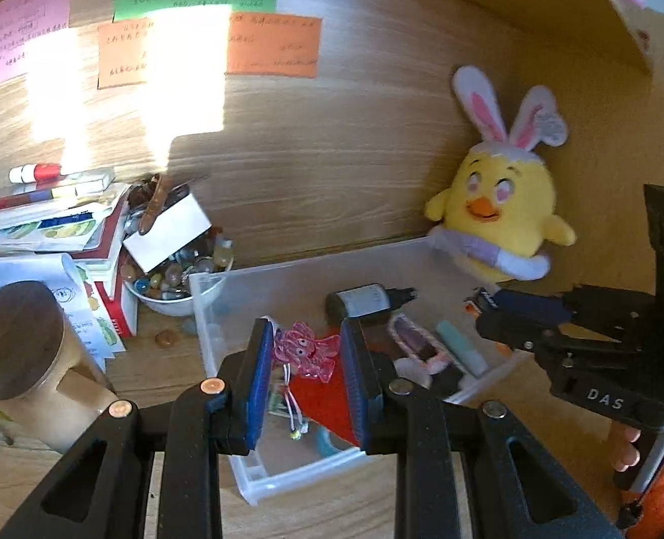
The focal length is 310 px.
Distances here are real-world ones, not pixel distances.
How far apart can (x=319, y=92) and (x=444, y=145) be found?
19.6 centimetres

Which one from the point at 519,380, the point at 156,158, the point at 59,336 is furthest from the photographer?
the point at 519,380

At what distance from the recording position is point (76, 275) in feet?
0.528

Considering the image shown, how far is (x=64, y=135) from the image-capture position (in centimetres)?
18.4

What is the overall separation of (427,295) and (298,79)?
272mm

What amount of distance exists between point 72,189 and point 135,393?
0.583 feet

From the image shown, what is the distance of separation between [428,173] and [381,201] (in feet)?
0.269

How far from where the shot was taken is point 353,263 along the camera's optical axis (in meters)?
0.284

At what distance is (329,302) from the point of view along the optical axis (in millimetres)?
278

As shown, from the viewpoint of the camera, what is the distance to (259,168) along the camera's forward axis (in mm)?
301

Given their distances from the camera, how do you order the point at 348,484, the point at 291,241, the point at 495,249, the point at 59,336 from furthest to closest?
the point at 291,241, the point at 495,249, the point at 348,484, the point at 59,336

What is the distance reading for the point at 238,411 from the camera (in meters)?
0.072

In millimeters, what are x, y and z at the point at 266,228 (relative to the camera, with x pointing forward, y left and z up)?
(348, 75, 47)

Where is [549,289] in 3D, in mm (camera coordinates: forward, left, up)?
(379, -324, -34)

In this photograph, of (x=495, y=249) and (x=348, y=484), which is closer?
(x=348, y=484)

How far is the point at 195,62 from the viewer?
0.207 meters

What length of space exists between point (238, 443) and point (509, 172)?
368 mm

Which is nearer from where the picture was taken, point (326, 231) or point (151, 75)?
point (151, 75)

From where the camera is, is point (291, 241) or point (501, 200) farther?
point (291, 241)

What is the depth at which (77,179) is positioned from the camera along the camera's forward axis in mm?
192

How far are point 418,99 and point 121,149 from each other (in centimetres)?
32.9

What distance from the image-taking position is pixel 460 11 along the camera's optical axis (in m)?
0.254

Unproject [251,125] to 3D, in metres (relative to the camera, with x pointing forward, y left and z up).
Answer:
(0.269, 0.076, 0.139)
